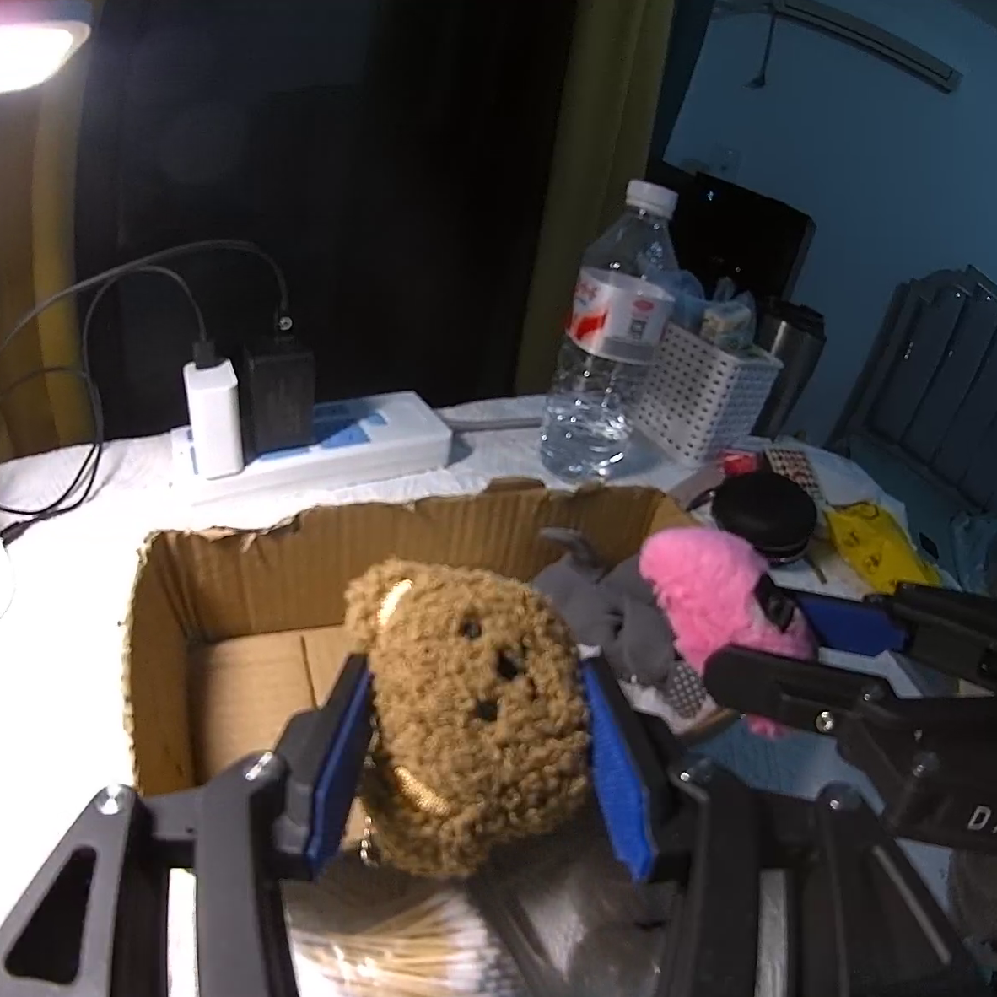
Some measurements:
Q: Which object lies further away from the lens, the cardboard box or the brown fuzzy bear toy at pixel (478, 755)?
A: the cardboard box
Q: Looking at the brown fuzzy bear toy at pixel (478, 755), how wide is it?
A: 4.3 cm
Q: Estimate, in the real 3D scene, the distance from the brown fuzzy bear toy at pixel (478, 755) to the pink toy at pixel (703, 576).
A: 8.3 cm
